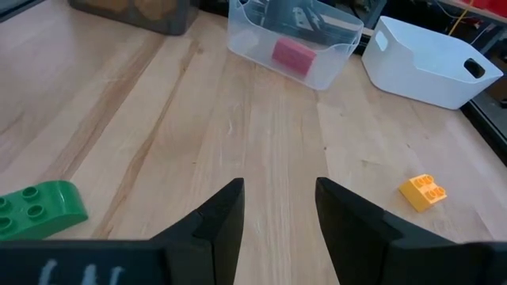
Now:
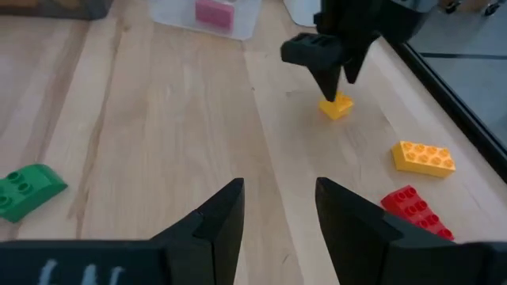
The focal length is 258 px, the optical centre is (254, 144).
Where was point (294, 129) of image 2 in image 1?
hidden
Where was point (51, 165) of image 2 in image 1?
[77, 185]
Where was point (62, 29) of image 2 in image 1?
[138, 38]
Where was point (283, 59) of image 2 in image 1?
moved
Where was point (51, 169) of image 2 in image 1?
[75, 191]
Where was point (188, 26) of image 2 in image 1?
[263, 63]
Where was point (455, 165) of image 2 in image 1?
out of view
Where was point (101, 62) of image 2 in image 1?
[166, 78]
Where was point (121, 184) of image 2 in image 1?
[152, 233]
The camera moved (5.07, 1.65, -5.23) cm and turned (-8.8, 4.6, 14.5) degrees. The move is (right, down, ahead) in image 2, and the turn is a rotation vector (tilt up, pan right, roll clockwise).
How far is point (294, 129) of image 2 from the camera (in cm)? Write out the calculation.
Same point in image 1: hidden, so can't triangulate
Estimated depth ≈ 31.2 cm
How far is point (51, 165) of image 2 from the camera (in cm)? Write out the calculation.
Same point in image 1: (77, 185)
Lens distortion: small
With the camera's turn undone = (77, 185) rotated by (8.8, -4.6, -14.5) degrees = (62, 193)
Parallax in y = 193 − 165 = 28 px
Pixels from centre = 193 − 144 = 49 px
Depth = (focal length × move down − pixels from centre × move ahead) ÷ parallax = (258 × 1.65 − 49 × (-5.23)) ÷ 28 = (425.7 − (-256.27)) ÷ 28 = 681.97 ÷ 28 = 24.4 cm
